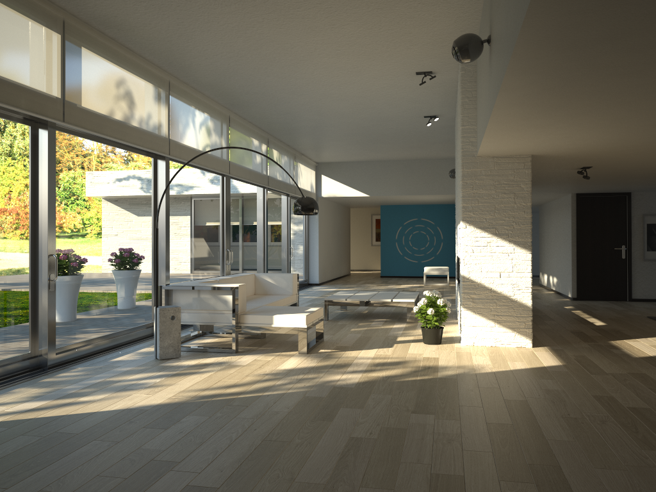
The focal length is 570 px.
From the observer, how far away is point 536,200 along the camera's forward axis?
1200cm

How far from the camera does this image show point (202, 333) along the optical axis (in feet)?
21.2

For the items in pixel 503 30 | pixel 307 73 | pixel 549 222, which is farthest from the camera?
pixel 549 222

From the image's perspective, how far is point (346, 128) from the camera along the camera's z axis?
9866 mm

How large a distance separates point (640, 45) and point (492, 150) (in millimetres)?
2941

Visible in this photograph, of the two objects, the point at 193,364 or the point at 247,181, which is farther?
the point at 247,181

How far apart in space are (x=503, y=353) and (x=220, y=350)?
2.73 m

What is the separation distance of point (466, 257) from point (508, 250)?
0.42m

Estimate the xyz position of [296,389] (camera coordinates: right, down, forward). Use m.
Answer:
(-0.23, 1.10, 4.14)

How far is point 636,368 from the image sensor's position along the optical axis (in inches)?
188

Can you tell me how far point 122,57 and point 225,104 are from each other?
2.49 metres

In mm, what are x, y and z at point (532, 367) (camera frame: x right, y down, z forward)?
(1745, 1097, 4842)

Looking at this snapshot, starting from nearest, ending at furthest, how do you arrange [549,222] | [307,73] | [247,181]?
[307,73] → [247,181] → [549,222]

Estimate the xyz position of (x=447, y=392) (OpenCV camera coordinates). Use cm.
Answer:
(85, 109, 404)

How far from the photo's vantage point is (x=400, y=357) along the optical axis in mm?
5262

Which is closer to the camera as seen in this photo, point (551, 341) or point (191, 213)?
point (551, 341)

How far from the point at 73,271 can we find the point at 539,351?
4480 millimetres

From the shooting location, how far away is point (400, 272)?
1710 centimetres

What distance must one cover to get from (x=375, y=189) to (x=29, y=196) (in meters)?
9.80

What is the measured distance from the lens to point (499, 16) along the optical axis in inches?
130

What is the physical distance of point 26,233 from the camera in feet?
15.5

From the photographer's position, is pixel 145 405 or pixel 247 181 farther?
pixel 247 181

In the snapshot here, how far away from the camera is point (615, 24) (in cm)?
231
